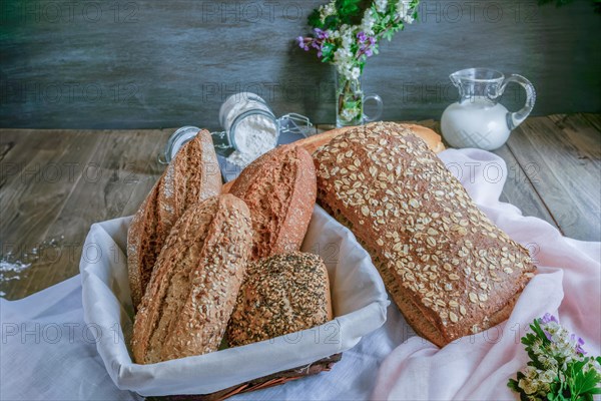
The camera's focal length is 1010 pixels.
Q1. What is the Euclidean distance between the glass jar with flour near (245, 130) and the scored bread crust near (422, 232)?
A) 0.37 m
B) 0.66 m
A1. A

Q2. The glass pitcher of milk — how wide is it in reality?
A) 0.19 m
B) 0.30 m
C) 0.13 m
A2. C

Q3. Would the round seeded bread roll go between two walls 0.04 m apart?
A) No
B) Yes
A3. A

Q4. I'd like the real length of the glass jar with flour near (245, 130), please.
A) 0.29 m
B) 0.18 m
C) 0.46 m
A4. B

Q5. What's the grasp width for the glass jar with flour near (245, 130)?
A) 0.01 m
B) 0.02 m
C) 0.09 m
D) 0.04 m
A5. C

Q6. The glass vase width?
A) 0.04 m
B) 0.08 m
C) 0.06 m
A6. C

